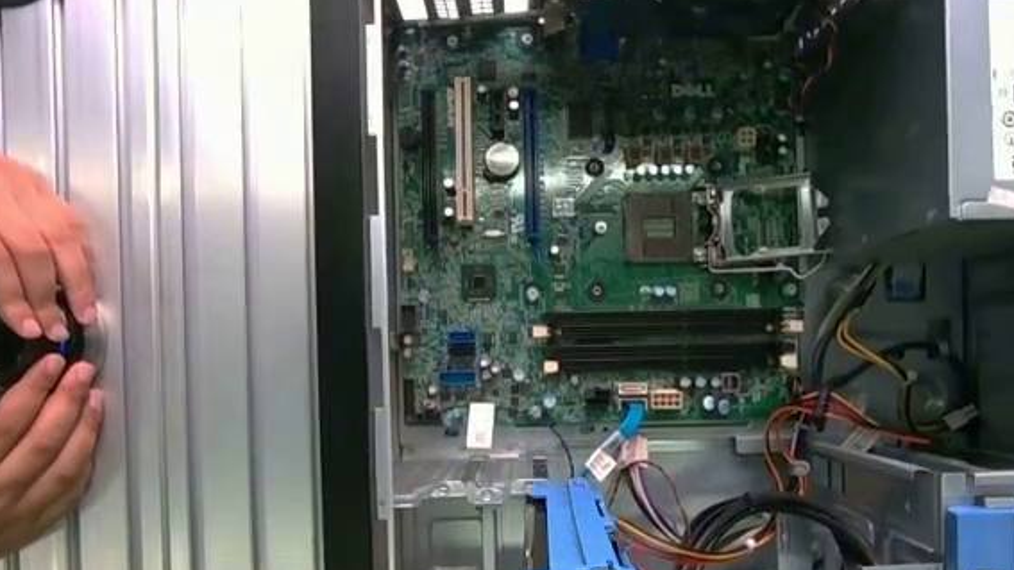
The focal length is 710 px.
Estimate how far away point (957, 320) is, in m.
0.441
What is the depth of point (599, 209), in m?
0.429
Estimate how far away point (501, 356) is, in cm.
42.9
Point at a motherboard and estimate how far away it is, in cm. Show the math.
Location: (607, 215)
Edges: (602, 45), (607, 420)
Apparent span = √((607 - 602)² + (420 - 45)²) = 375 px
Actual span ≈ 22.6 cm
Distance = focal length · actual span / apparent span = 710 · 22.6 / 375 = 42.8 cm
